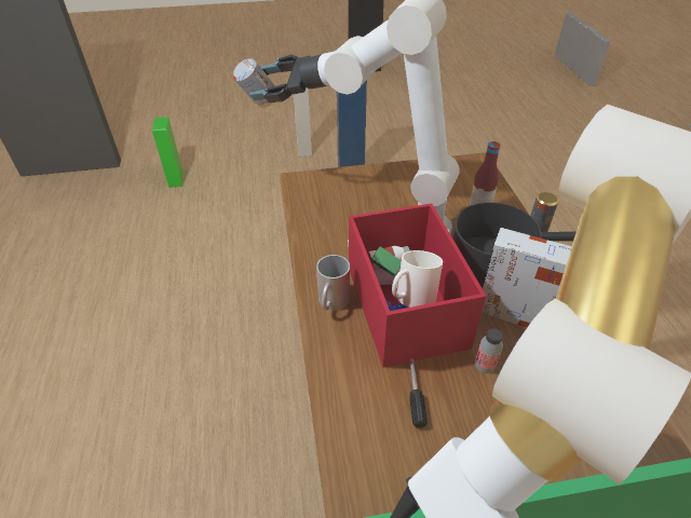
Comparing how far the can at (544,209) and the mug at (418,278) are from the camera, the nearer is the mug.
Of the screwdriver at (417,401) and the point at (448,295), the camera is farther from the point at (448,295).
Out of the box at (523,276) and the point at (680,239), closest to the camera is the box at (523,276).
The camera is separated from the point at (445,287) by 1185 mm.
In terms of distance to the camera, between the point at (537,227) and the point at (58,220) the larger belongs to the point at (58,220).
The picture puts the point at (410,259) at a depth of 1106 mm.
